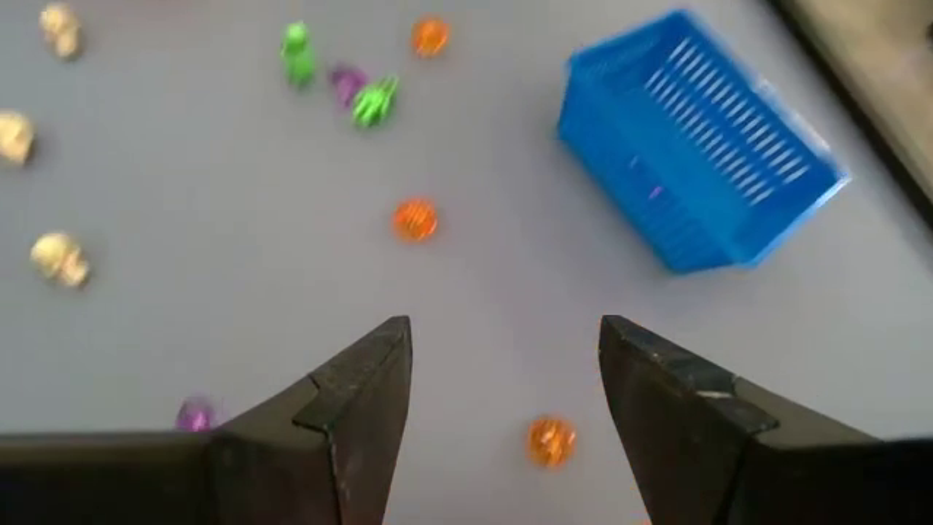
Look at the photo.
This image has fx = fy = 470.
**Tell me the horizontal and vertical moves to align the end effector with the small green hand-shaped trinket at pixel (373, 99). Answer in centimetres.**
left by 6.7 centimetres, up by 4.7 centimetres

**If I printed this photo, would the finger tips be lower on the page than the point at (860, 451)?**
no

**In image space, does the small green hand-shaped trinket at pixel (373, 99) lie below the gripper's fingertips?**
no

